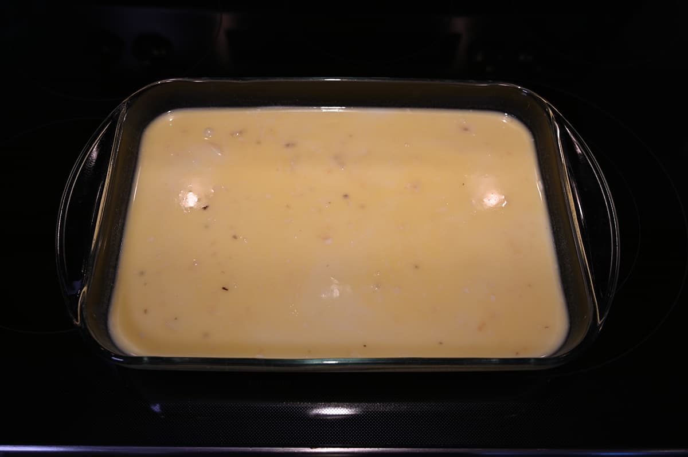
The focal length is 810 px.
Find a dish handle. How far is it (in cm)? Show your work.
Location: (82, 213)
Endpoints: (73, 320), (114, 110)
Span in the image = sqrt((114 - 73)^2 + (320 - 110)^2) = 214 px
Physical span ≈ 14.4 cm
Depth = focal length * physical span / span in the image = 810 * 14.4 / 214 = 54.5 cm
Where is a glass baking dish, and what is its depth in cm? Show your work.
Location: (555, 165)
Endpoints: (64, 206), (613, 210)
Span in the image = sqrt((613 - 64)^2 + (210 - 206)^2) = 549 px
Physical span ≈ 38.0 cm
Depth = focal length * physical span / span in the image = 810 * 38.0 / 549 = 56.1 cm
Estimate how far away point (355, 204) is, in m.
0.581
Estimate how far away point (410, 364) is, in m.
0.493
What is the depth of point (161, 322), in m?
0.537
